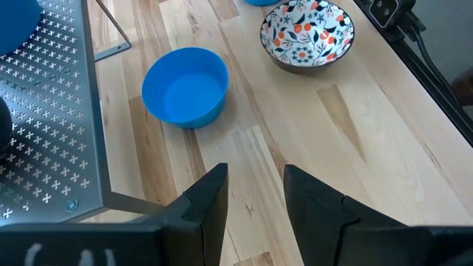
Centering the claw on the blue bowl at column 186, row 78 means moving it 0.094 m left and 0.010 m up.
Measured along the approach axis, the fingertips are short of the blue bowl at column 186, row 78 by 0.293 m.
